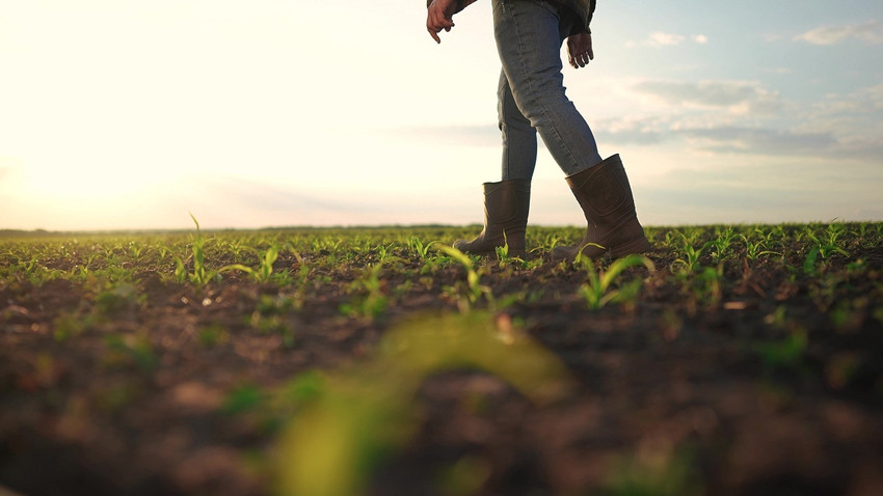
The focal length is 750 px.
**Report the depth value at the green seedling @ (607, 278).
Options: 2.8 m | 1.5 m**
1.5 m

**Report the depth value at the brown rubber boot @ (606, 213).
Options: 2.2 m | 1.1 m**
2.2 m

**Report the depth value at the spot at (621, 201).
Options: 1.0 m | 2.2 m | 4.8 m**
2.2 m

**Report the depth value at the spot at (536, 38).
Options: 1.3 m | 2.2 m**
2.2 m

**Report the depth value at the spot at (177, 413).
Options: 0.3 m | 0.5 m | 1.1 m**
1.1 m

**Report the depth value at the spot at (596, 188).
Options: 2.2 m | 1.1 m**
2.2 m

**From the green seedling @ (607, 278), how far is the brown rubber boot @ (606, 213)?
Options: 0.4 m | 3.0 m | 1.5 m | 0.8 m**
0.8 m

